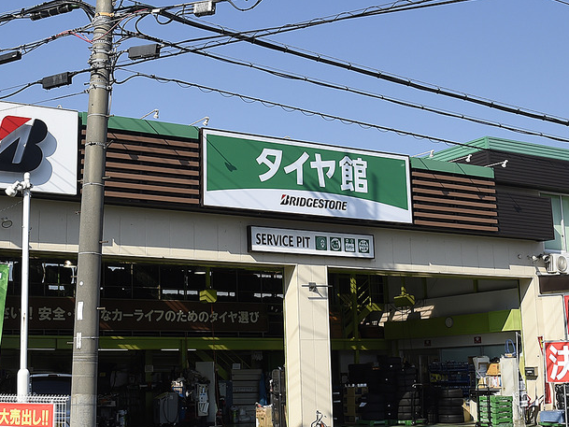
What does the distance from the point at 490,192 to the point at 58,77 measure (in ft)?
55.4

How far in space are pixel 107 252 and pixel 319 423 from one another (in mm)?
7322

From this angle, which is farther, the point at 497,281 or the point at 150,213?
the point at 497,281

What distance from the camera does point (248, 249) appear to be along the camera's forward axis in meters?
23.0

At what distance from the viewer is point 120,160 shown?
20558 millimetres

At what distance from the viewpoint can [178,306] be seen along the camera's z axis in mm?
29522

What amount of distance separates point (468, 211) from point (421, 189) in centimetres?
191

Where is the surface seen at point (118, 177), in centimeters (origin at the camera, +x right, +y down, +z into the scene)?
(-406, -86, 2044)

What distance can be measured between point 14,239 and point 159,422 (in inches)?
445

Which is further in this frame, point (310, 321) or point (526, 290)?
point (526, 290)

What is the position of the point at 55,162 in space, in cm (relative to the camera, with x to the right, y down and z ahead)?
(-534, -120, 1932)

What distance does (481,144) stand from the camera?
28.7 meters

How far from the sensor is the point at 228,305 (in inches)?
1207

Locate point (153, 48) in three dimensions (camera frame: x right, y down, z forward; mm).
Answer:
(-2100, -2672, 13483)

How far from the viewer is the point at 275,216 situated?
76.3 ft

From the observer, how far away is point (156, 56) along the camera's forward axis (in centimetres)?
1358

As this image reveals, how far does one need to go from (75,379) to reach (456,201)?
1633 cm

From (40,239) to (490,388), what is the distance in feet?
54.9

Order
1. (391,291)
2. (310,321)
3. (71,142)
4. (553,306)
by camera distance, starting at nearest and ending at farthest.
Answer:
1. (71,142)
2. (310,321)
3. (553,306)
4. (391,291)

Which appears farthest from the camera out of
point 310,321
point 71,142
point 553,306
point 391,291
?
point 391,291

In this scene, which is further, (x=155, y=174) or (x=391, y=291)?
(x=391, y=291)

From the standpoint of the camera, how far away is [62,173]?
19.4 m

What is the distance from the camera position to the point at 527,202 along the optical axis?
2833cm
